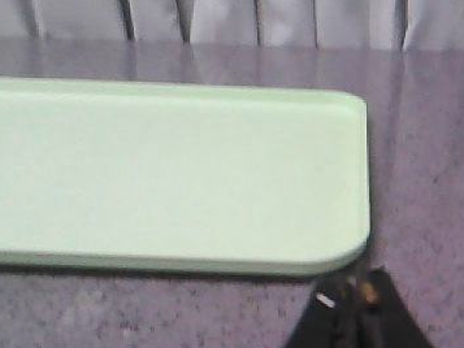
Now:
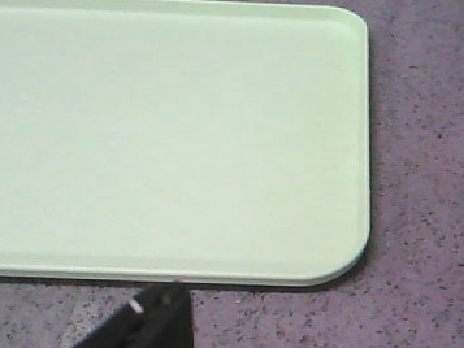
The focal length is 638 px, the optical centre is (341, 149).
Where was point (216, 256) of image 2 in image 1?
[220, 256]
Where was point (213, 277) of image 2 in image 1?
[218, 265]
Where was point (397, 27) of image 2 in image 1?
[393, 113]
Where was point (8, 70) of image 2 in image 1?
[34, 132]
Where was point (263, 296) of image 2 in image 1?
[265, 286]
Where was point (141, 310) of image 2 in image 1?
on the gripper
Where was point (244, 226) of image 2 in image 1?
[249, 236]
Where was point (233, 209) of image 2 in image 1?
[238, 225]
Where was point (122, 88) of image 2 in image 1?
[139, 145]
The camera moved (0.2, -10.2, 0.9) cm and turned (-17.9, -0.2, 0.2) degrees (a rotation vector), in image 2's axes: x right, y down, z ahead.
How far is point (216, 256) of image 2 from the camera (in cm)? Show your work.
Same point in image 1: (220, 256)
Lens distortion: small
Without the rotation = (220, 256) rotated by (17.9, 0.2, -0.2) degrees = (223, 55)
Disparity in y = 55 - 256 = -201 px
Pixels from centre = 55 - 149 = -94 px
Depth = (focal length * move down - pixels from centre * move ahead) / disparity = (638 * (-10.2) - (-94) * 0.9) / (-201) = (-6507.6 - (-84.6)) / (-201) = -6423 / (-201) = 32.0 cm
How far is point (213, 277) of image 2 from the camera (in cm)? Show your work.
Same point in image 1: (218, 265)
Lens distortion: small
Without the rotation = (218, 265) rotated by (17.9, 0.2, -0.2) degrees = (221, 64)
Disparity in y = 64 - 277 = -213 px
Pixels from centre = 64 - 149 = -85 px
Depth = (focal length * move down - pixels from centre * move ahead) / disparity = (638 * (-10.2) - (-85) * 0.9) / (-213) = (-6507.6 - (-76.5)) / (-213) = -6431.1 / (-213) = 30.2 cm
